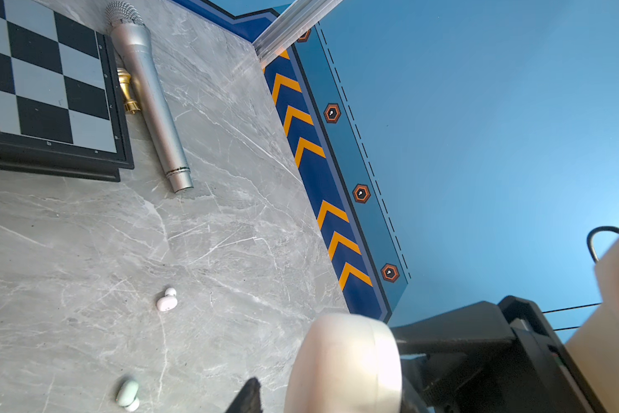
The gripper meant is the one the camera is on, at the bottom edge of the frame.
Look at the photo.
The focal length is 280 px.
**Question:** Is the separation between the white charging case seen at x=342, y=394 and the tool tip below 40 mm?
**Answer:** yes

